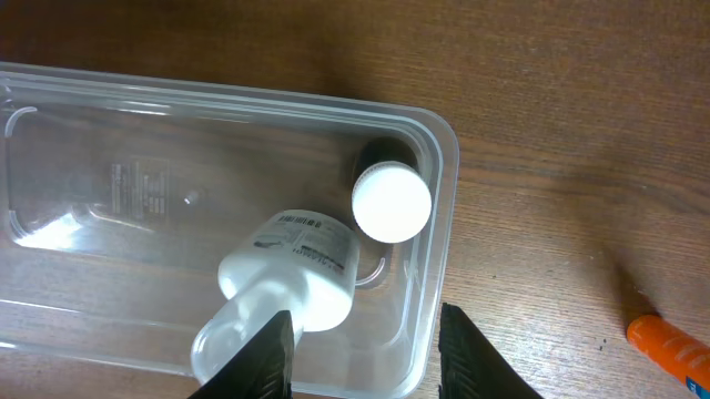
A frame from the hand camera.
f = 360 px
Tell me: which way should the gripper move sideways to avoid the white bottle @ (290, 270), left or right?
right

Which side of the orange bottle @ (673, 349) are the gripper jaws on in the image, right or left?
left

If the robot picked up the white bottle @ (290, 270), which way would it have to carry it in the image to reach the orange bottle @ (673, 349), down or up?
down

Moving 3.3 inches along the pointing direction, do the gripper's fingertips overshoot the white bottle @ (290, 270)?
yes

